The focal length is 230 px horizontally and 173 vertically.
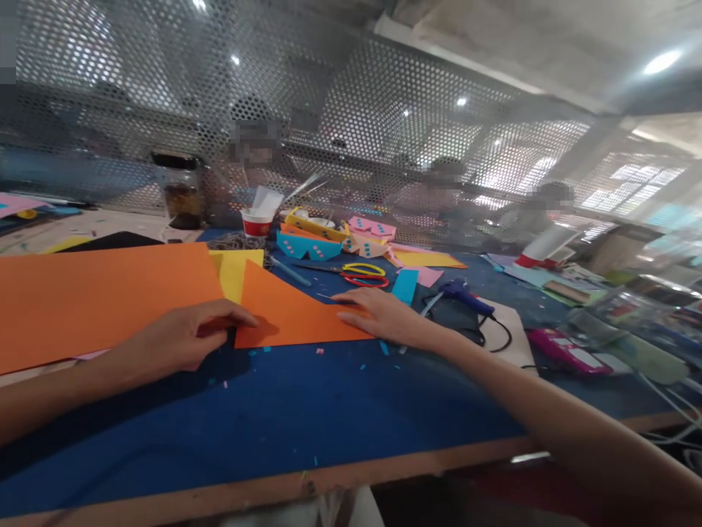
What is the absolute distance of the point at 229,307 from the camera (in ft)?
0.822

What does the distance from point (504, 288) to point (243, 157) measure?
1.067 meters

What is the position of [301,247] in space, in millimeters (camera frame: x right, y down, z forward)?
(-107, -46, 488)

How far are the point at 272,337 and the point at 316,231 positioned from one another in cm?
32.0

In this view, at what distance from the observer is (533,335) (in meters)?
0.421

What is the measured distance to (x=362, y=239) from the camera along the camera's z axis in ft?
1.871

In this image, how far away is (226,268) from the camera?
378 mm

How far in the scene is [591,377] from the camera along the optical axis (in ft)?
1.157

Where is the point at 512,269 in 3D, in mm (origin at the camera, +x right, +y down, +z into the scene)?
(514, 25, 760)

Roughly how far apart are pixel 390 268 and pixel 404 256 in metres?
0.102

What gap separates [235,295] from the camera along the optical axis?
333 millimetres

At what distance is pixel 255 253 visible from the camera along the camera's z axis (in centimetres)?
42.6

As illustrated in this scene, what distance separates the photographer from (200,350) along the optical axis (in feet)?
0.711

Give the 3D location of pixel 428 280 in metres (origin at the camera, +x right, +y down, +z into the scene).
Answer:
(0.179, 0.053, 0.544)

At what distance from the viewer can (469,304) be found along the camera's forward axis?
0.472m

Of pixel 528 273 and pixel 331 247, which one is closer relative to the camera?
pixel 331 247

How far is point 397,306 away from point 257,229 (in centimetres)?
37.8

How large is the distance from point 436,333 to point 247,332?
23.4cm

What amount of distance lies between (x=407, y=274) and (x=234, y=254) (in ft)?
1.232
